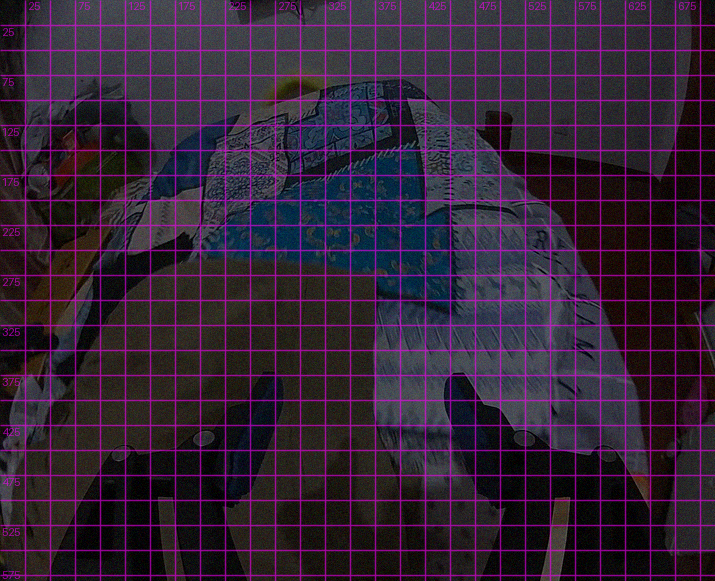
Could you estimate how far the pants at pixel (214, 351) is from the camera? 18.5 cm.
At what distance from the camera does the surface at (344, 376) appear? Its depth is about 22.6 cm.
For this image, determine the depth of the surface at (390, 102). About 42.3 cm.
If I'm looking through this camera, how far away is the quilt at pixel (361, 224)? That's 30.8 cm.
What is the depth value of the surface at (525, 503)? 4.6 cm from the camera.
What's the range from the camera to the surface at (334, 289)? Roughly 25.7 cm from the viewpoint.
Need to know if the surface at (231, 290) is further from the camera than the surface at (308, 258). no
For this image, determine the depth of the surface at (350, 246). It's about 29.0 cm away.
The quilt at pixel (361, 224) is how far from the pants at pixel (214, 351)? Close to 19.3 cm.
